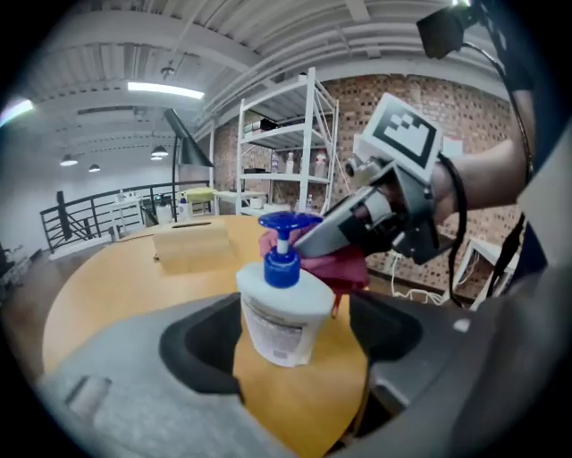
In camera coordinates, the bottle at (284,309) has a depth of 7.6 cm.
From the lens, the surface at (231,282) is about 28.0 cm away.
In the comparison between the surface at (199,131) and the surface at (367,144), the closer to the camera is the surface at (367,144).
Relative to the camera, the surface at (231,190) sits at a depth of 209.0 cm.
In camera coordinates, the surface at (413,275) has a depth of 109.3 cm.
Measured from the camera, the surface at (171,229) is 31.4 cm away.
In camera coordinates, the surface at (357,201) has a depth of 12.2 cm.
